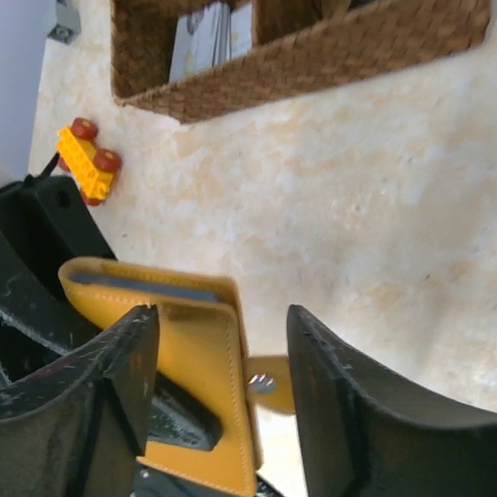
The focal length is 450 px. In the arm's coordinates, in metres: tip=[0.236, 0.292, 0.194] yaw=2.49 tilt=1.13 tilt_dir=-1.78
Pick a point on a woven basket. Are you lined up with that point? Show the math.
Woven basket: pixel (323, 47)
Spot straight below the gripper: (219, 313)
Error right in the picture ~ -0.020 m (measured parallel to the ground, though from here the point appears right of the landing spot)
Error up in the picture ~ 0.145 m
Picture right, in the arm's axes = (cos(yaw), sin(yaw)) = (cos(2.49), sin(2.49)) = (-0.795, 0.606)
Picture up, in the arm's axes = (-sin(yaw), cos(yaw)) = (-0.606, -0.795)
Move = error right * picture right + error up * picture up = -0.020 * (-0.795, 0.606) + 0.145 * (-0.606, -0.795) = (-0.072, -0.127) m
New position = tip + move = (0.236, 0.292) + (-0.072, -0.127) = (0.164, 0.165) m
Length of the move = sqrt((-0.072)**2 + (-0.127)**2) = 0.146 m
Lined up (within 0.02 m)? 0.146 >= 0.02, so no
